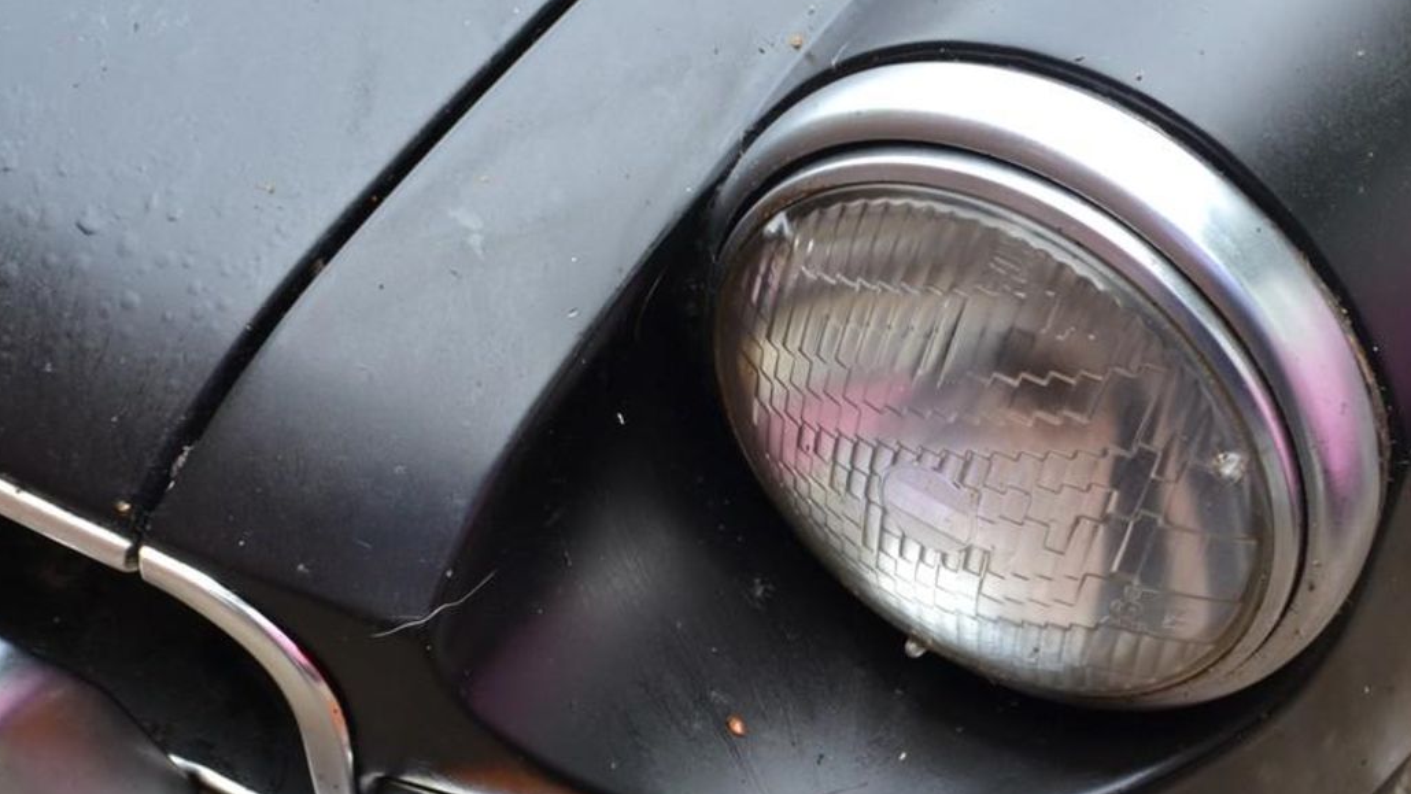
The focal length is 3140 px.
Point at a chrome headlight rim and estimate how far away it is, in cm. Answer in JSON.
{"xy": [1155, 255], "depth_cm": 77.9}
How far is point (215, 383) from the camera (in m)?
0.837
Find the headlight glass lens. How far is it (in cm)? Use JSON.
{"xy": [1008, 432], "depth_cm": 81.1}
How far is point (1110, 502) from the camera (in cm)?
81.0
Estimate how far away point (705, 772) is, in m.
0.876
